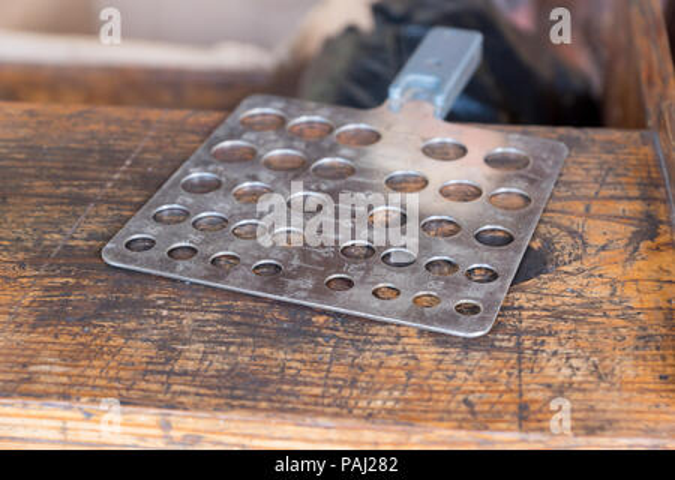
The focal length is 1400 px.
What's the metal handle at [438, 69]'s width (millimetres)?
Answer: 31 mm wide.
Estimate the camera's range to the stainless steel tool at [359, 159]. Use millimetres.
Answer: Approximately 651 mm.
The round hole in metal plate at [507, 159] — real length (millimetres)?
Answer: My estimate is 21 mm.
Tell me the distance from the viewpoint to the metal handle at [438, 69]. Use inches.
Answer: I'd estimate 27.8 in.
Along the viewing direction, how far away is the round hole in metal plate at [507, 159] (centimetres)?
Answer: Estimated at 65.9 cm.
